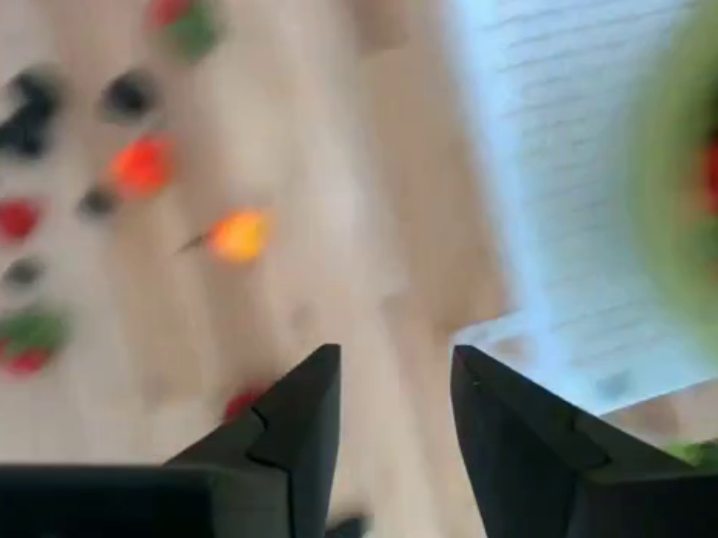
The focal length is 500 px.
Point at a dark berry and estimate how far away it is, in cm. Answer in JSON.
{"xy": [128, 94], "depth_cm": 28.8}
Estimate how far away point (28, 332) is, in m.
0.278
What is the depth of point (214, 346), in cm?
30.7
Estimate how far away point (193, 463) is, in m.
0.060
